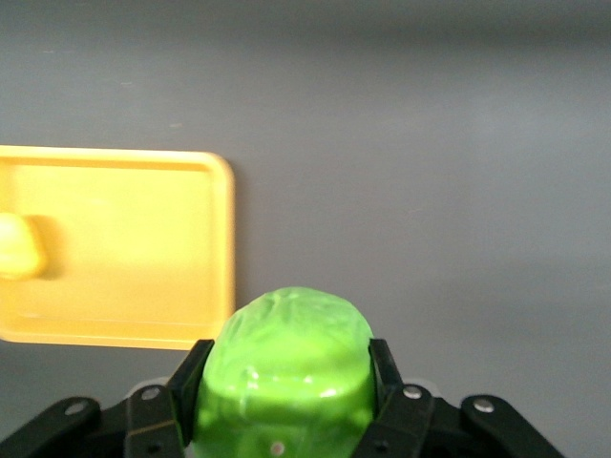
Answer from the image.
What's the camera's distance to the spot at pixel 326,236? I'd estimate 19.7 in.
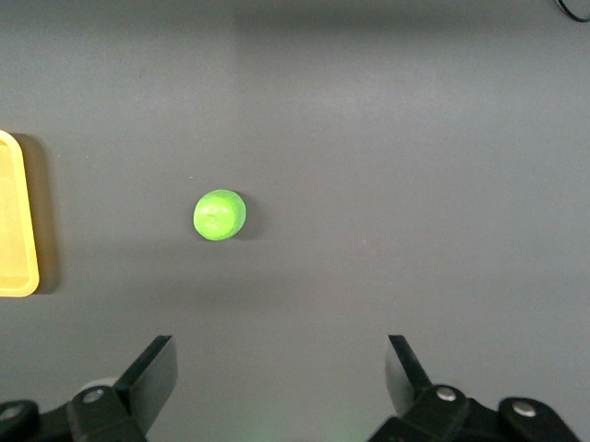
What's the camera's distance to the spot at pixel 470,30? I'd estimate 19.9 in.
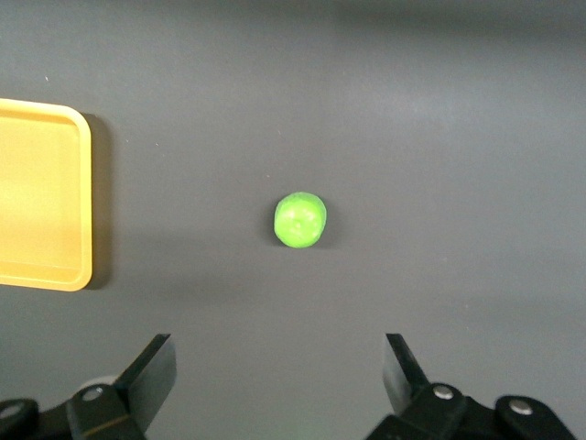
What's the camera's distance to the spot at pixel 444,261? I'd estimate 21.0 in.
